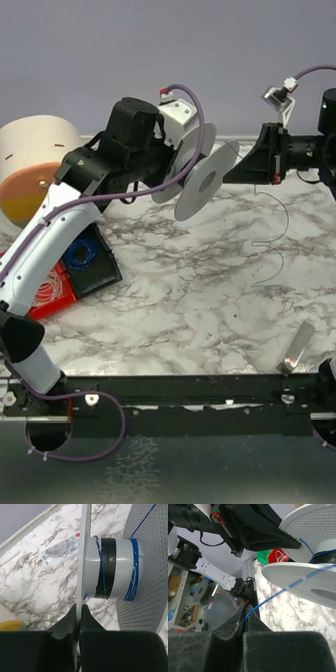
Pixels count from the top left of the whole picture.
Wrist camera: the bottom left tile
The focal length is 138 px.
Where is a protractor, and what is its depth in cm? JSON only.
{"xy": [61, 551], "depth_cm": 49.9}
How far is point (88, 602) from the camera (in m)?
0.468
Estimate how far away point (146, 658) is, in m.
0.029
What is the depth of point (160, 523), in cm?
11.4
